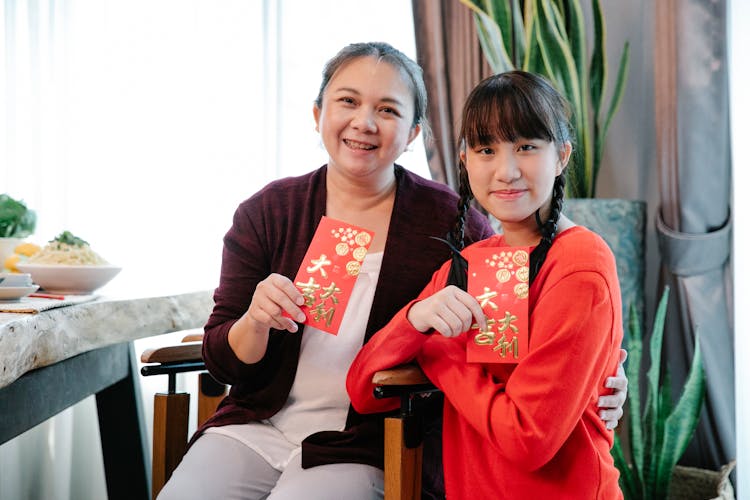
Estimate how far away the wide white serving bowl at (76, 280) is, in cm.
185.8
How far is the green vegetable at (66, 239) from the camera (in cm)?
196.9
